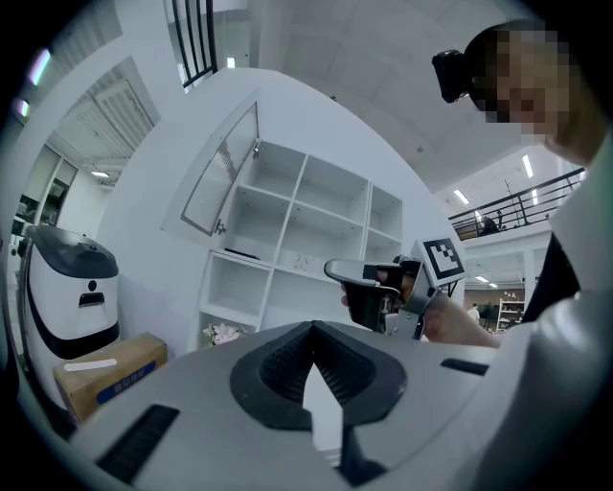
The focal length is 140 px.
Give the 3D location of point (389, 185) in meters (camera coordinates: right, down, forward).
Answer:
(0.744, -0.559, 1.181)

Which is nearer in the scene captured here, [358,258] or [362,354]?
[362,354]

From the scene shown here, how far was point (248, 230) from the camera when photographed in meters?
0.816

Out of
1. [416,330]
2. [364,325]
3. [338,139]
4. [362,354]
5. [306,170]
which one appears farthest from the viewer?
[338,139]

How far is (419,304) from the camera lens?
0.134m

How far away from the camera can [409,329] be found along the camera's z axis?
5.47 inches

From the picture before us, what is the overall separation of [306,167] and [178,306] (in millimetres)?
1042

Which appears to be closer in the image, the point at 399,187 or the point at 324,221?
the point at 324,221

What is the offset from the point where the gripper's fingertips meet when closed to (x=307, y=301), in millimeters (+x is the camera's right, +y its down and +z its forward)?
(-13, 277, 715)

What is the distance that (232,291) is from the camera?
0.745m

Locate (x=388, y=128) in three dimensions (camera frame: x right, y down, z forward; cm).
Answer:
(229.5, -338.3, 318.7)

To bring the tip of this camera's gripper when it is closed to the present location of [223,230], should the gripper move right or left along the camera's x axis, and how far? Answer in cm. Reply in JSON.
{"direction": "left", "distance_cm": 39.8}

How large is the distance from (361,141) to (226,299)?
1.748 metres

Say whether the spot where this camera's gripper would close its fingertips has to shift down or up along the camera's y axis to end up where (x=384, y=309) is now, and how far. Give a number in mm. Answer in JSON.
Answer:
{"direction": "down", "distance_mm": 38}

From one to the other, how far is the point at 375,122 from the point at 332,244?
4.490 meters

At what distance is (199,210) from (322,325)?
496 mm

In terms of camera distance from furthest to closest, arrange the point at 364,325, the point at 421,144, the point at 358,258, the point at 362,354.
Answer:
the point at 421,144, the point at 358,258, the point at 364,325, the point at 362,354

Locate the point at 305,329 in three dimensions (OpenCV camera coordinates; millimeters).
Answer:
(-3, 59, 93)

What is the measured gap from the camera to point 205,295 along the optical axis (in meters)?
0.535

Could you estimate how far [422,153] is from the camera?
3357 millimetres

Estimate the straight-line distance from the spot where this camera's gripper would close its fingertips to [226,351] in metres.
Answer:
0.072

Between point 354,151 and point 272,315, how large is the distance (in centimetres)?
147.2

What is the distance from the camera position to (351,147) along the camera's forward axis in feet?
3.803

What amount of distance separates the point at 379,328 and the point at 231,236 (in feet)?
2.579

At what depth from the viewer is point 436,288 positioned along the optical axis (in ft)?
0.421

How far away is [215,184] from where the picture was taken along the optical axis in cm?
43.9

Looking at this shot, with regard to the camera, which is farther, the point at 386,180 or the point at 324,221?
the point at 386,180
